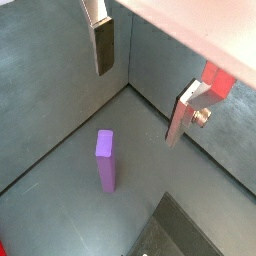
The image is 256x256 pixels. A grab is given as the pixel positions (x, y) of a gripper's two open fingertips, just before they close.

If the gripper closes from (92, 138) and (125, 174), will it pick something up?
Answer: Yes

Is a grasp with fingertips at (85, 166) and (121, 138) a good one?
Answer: Yes

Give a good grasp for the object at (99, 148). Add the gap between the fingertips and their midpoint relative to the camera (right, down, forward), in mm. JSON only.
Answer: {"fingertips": [[92, 156], [120, 158]], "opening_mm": 44, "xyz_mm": [-28, 33, 238]}

